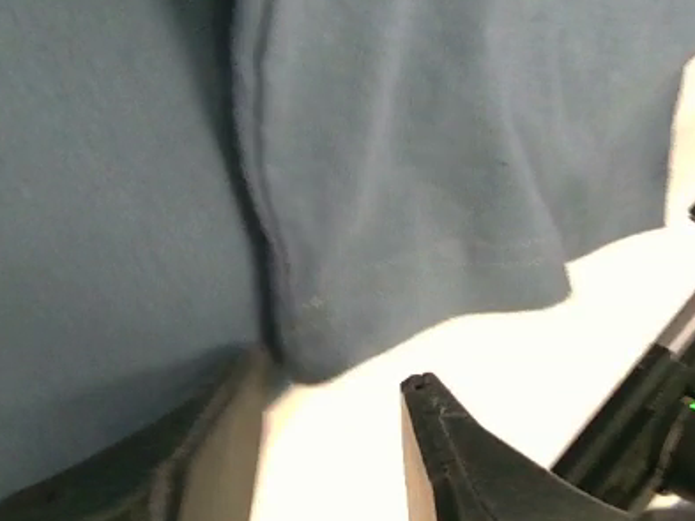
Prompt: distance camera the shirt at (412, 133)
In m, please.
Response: 0.162 m.

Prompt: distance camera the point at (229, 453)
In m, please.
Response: 0.114 m.

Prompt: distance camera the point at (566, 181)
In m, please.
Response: 0.215 m.

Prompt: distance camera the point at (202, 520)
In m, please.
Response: 0.094 m.

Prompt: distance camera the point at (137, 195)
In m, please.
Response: 0.122 m.

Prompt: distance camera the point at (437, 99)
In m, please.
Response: 0.163 m.

